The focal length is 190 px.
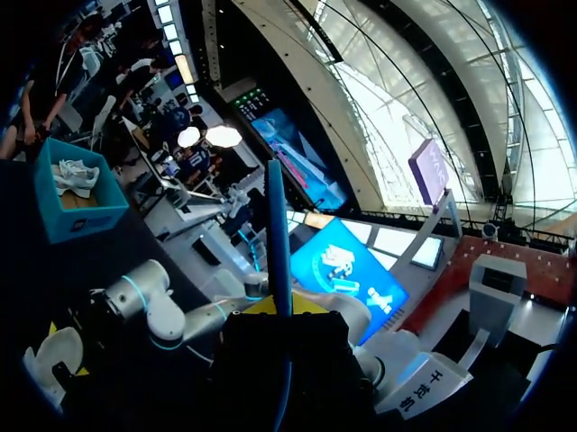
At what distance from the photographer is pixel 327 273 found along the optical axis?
1.570 m

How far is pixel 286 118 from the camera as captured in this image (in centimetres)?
584.3

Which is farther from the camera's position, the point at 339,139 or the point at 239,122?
the point at 239,122

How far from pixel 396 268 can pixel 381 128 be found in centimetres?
431.0

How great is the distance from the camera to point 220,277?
155.6cm

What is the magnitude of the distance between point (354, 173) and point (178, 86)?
7221 mm

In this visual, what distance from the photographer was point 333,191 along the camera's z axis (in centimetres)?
651.4

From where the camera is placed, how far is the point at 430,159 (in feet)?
5.396

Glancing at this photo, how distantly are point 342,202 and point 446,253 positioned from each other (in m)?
4.588

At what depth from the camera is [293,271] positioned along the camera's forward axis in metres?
1.615

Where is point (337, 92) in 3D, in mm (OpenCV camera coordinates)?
(1495, -3793, 4586)

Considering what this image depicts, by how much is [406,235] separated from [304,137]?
4.600m

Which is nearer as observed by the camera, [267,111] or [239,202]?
[239,202]

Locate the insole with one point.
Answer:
[278,234]

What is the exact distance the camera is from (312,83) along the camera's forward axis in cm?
442.2

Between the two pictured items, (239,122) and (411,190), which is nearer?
(411,190)

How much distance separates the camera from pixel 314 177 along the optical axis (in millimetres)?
6434

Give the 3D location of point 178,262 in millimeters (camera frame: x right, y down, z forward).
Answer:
(-1510, 590, 2318)
